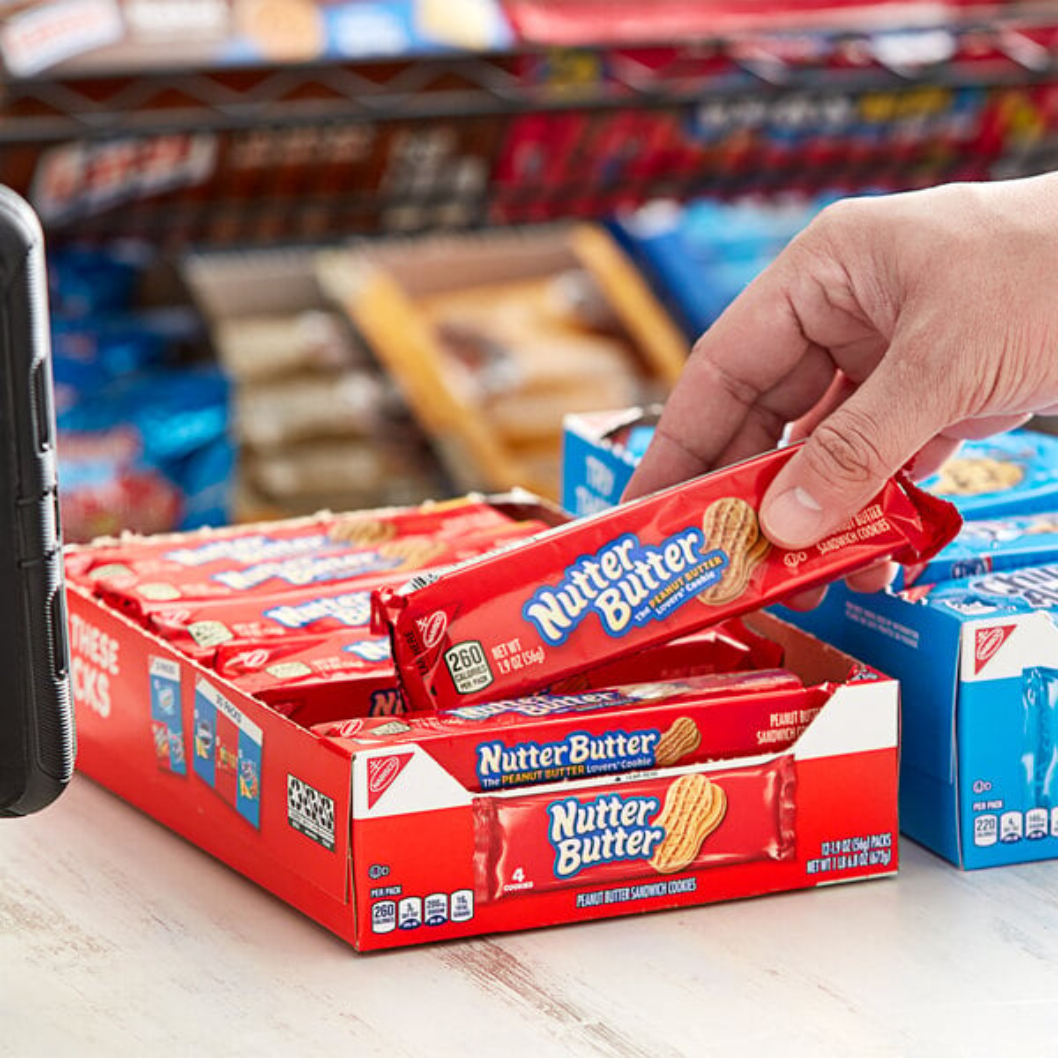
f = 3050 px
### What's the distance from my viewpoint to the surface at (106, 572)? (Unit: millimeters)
1012 mm

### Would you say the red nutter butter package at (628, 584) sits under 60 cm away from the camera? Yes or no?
no

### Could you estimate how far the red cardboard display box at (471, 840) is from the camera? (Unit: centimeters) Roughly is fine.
86 cm

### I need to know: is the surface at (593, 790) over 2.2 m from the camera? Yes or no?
no

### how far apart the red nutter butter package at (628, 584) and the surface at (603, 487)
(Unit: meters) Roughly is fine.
0.19 m

